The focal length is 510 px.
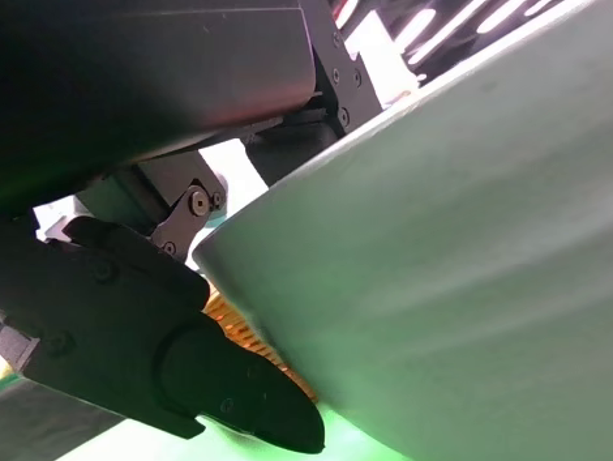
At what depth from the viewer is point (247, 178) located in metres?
2.232

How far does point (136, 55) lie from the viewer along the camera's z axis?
0.057 m

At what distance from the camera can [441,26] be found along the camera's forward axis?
18.540 feet

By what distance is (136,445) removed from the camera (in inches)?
15.60

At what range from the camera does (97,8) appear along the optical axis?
0.178 ft

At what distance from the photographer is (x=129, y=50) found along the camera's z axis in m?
0.057
